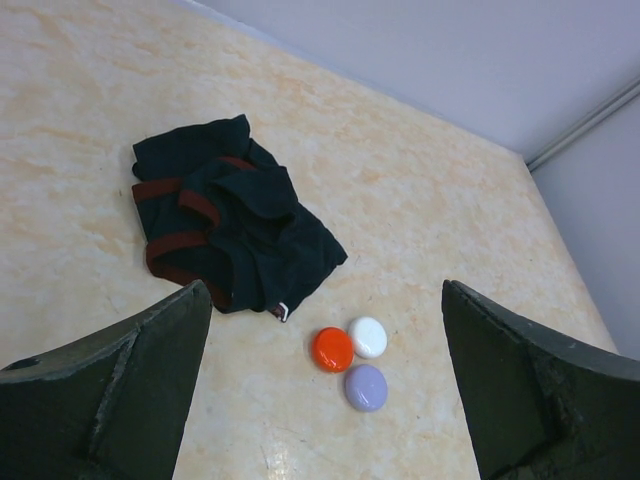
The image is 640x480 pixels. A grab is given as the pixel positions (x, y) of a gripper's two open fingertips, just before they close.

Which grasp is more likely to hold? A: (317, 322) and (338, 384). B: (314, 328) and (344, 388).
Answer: A

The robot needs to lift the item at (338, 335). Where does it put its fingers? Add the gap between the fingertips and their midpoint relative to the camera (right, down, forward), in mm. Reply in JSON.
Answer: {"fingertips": [[349, 315], [374, 366]], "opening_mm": 65, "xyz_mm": [43, 118, 460]}

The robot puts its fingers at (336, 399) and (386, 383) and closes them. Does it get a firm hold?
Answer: Yes

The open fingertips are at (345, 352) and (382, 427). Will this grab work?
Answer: No

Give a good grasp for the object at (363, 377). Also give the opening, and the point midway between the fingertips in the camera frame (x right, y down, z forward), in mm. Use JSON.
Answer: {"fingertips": [[340, 412], [385, 373]], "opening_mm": 79, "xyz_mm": [43, 165, 426]}

